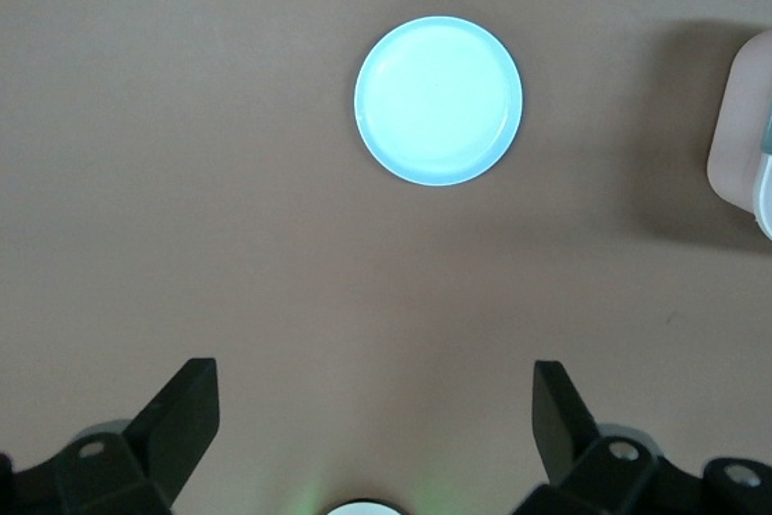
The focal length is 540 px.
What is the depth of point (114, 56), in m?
0.60
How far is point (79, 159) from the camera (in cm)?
62.7
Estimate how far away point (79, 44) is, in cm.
60.1
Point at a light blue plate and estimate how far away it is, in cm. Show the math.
Position in the image: (439, 100)
Endpoints: (354, 101), (522, 101)
Size in pixels = 522 - 354 = 168 px
True size ~ 18.6 cm
Distance from the camera = focal length * true size / size in pixels = 540 * 18.6 / 168 = 59.8 cm
